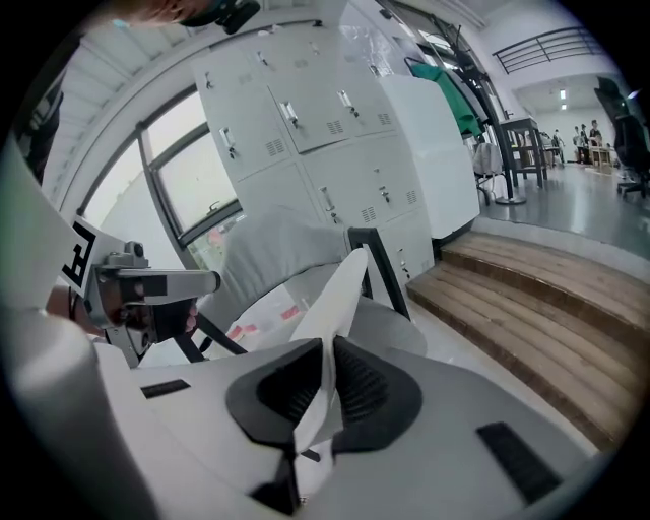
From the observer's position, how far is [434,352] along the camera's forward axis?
577mm

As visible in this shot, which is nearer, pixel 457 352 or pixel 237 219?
pixel 457 352

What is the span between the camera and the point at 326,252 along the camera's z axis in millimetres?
506

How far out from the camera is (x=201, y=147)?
3.227ft

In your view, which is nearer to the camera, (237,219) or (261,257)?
(261,257)

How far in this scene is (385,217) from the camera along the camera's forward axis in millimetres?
770

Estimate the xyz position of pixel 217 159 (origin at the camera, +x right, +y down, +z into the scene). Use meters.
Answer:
(-0.995, -0.923, 1.063)

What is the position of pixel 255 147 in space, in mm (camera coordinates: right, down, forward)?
(-317, -499, 544)

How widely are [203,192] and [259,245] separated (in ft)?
4.032

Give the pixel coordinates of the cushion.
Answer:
(341, 296)

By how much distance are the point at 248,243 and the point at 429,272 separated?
1035mm

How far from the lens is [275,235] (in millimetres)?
528

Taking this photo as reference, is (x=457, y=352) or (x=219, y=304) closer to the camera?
(x=219, y=304)

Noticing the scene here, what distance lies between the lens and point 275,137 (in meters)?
0.549

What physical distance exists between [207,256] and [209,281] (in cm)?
162.3

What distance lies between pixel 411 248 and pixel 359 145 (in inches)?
25.25

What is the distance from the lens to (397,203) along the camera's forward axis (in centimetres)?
76.2

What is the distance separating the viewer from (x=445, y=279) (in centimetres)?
77.8
